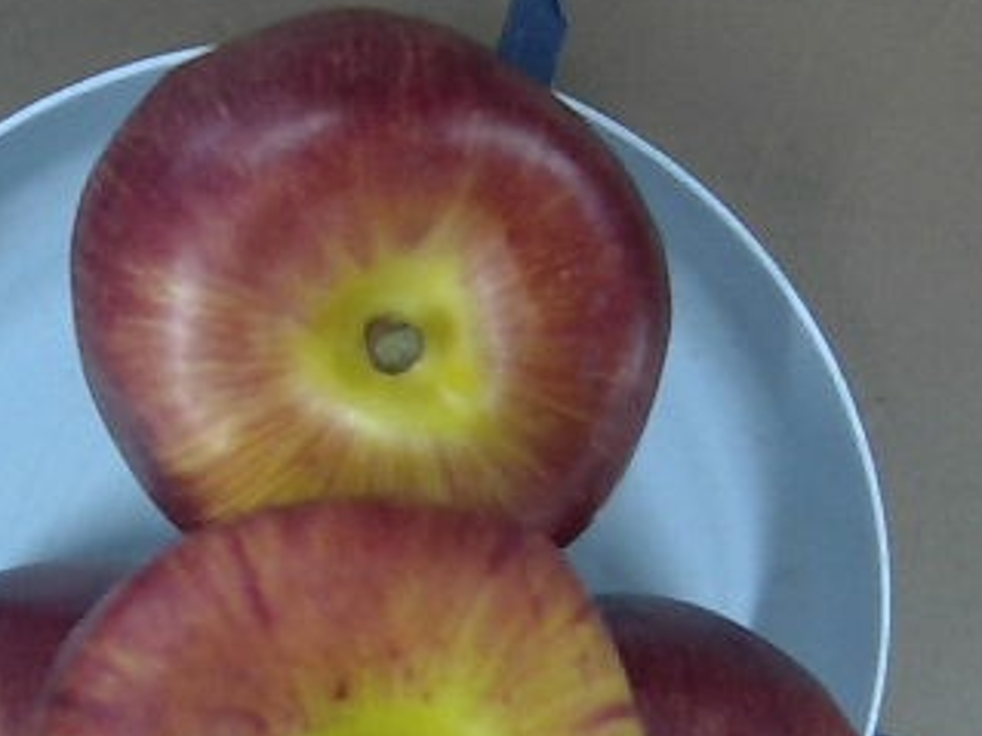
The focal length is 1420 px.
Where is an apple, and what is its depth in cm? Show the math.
Location: (364, 266)
Edges: (71, 259), (665, 283)
Span in pixels = √((665 - 71)² + (283 - 259)²) = 594 px
Actual span ≈ 7.2 cm
Distance = focal length × actual span / span in pixels = 1420 × 7.2 / 594 = 17.2 cm
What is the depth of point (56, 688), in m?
0.131
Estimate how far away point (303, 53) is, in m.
0.170
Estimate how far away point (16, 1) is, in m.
0.228
